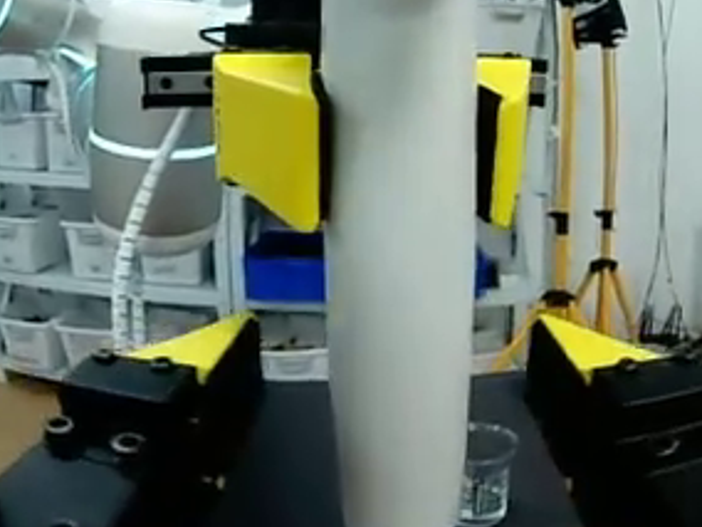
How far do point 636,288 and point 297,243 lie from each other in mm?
1705

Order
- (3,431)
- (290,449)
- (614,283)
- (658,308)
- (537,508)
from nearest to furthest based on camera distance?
(537,508)
(290,449)
(3,431)
(614,283)
(658,308)

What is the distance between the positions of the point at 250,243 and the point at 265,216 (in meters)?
0.267

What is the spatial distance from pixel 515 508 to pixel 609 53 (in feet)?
6.261

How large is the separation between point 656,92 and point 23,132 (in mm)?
2961

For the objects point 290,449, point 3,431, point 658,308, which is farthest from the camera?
point 658,308

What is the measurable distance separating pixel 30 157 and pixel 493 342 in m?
2.114

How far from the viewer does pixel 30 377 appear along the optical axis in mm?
2130

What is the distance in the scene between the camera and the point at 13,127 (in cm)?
180.8

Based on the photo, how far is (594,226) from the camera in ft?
7.628

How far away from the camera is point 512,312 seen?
2319 millimetres

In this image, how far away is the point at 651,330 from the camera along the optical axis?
244.8 centimetres

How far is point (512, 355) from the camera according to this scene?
6.146 feet

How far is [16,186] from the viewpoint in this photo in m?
2.261

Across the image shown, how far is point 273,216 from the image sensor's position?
92.32 inches

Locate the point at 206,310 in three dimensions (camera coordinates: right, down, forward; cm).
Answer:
(-61.6, 21.9, 218.6)

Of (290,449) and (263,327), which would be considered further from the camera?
(263,327)

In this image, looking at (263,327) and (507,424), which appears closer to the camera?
(507,424)

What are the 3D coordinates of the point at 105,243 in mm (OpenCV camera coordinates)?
(-963, -33, 1895)

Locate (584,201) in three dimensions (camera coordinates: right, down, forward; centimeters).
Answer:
(110.7, -26.0, 229.8)

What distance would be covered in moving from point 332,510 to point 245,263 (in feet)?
4.677

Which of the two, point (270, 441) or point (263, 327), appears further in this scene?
point (263, 327)

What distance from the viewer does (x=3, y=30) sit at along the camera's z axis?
0.444 m
